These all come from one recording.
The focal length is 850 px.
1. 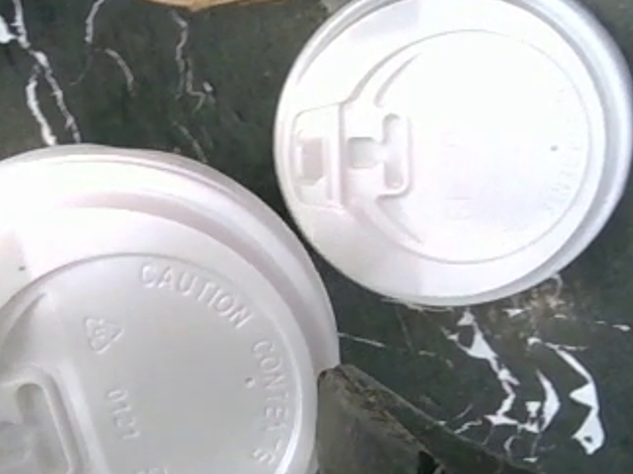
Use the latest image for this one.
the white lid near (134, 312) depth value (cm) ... 13.5
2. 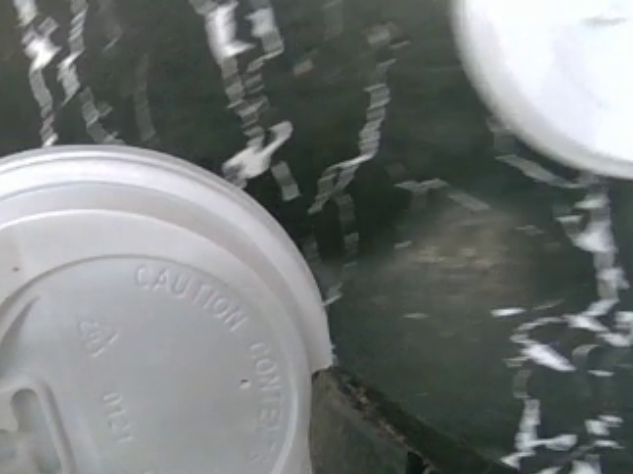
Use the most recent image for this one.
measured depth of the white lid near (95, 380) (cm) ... 13.7
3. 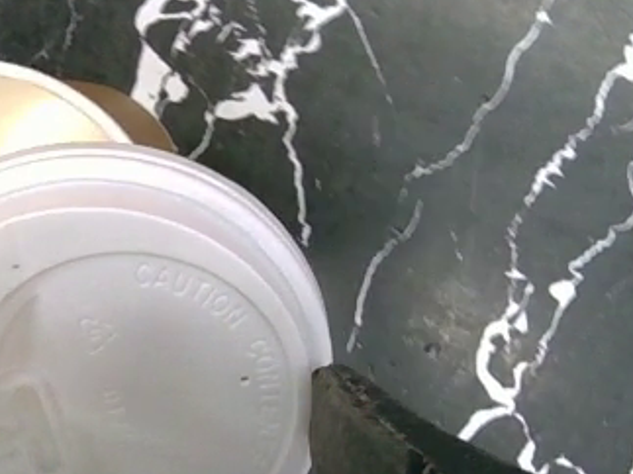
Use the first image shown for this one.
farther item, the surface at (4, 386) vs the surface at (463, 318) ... surface at (463, 318)
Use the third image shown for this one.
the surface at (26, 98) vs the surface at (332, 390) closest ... surface at (332, 390)
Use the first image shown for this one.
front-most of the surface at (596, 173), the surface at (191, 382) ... surface at (191, 382)
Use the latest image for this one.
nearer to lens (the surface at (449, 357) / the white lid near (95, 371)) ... white lid near (95, 371)
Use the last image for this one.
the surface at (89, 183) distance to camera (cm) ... 13.3
